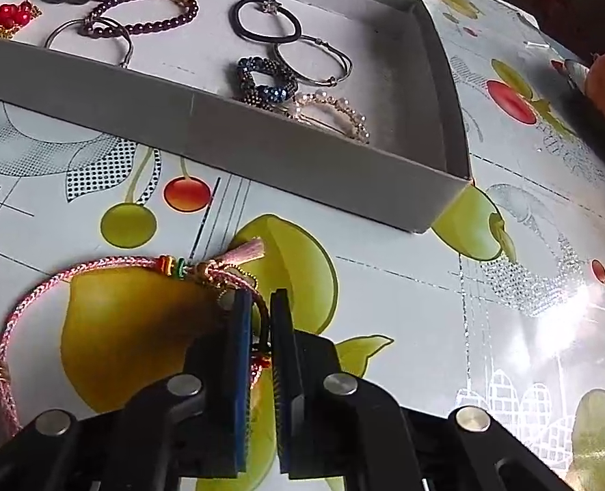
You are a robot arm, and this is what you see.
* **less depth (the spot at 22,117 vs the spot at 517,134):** the spot at 22,117
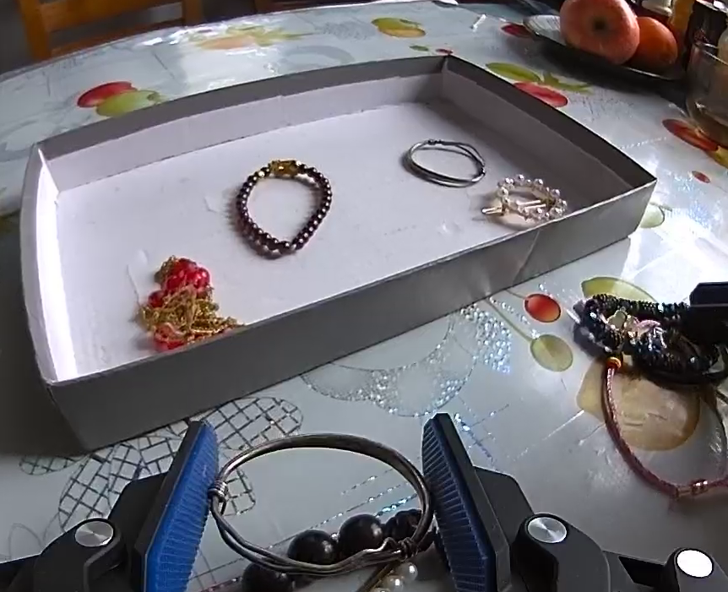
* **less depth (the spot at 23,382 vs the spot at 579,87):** the spot at 23,382
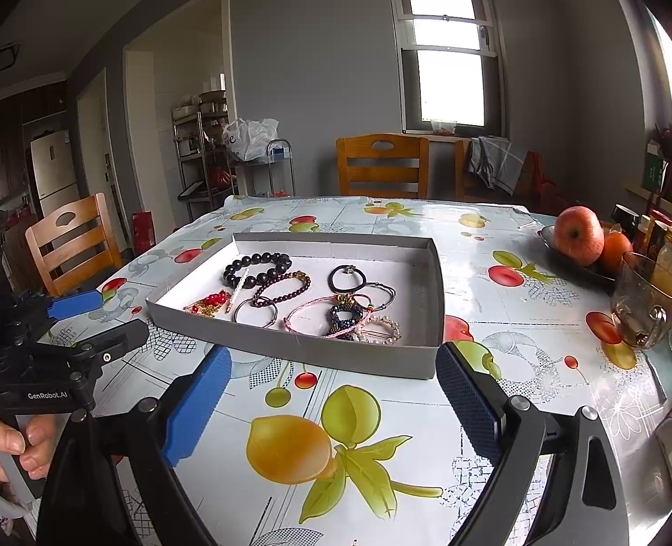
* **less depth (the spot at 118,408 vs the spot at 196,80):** the spot at 118,408
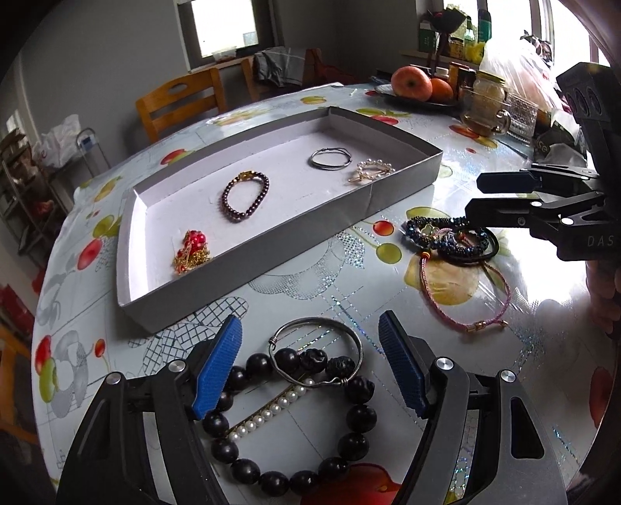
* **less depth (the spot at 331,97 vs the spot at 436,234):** the spot at 436,234
